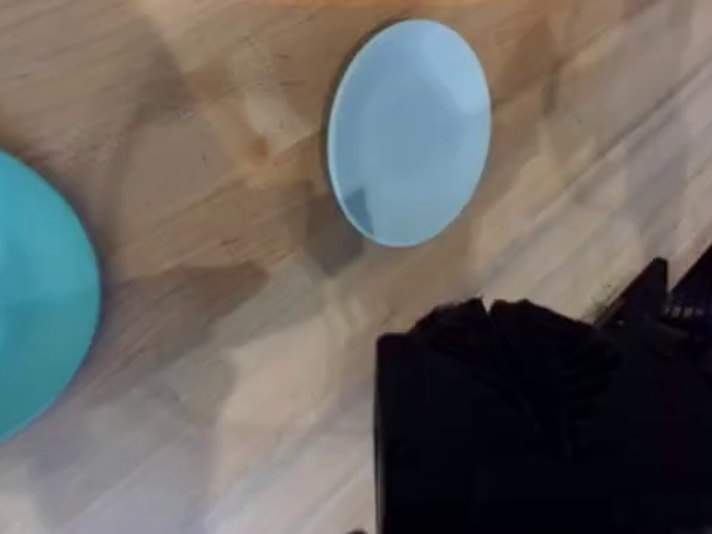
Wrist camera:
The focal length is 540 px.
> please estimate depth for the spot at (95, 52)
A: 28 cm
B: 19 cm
B
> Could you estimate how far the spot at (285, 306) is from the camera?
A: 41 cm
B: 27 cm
B
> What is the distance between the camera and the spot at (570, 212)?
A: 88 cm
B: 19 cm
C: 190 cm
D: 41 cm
D
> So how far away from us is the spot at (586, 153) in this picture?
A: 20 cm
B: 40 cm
B
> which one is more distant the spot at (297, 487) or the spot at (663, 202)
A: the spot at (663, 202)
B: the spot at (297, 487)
A
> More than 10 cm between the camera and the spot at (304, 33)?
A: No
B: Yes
B
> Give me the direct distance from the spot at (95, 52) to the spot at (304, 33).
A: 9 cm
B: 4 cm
A
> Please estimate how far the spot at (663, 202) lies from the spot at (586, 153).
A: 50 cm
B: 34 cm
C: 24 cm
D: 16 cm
D
